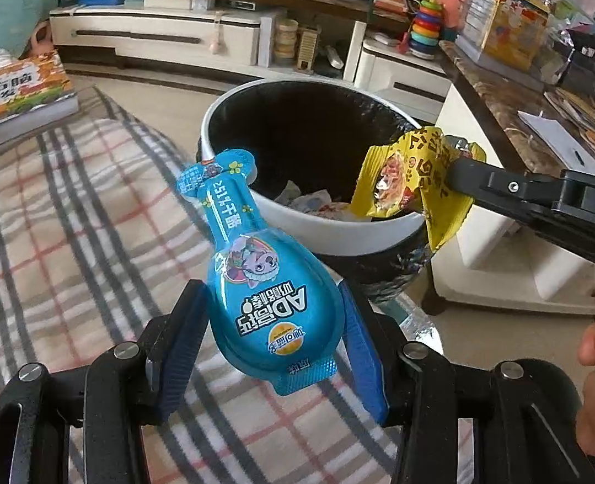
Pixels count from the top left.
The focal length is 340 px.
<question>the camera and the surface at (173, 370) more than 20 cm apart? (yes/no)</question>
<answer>no</answer>
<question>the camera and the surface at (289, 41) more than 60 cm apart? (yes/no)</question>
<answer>yes</answer>
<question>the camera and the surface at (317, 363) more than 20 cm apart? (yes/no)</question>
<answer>no</answer>
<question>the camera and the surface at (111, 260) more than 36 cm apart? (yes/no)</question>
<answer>no</answer>
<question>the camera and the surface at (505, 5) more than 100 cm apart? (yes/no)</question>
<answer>no</answer>
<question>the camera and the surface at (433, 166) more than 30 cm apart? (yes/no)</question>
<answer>no</answer>
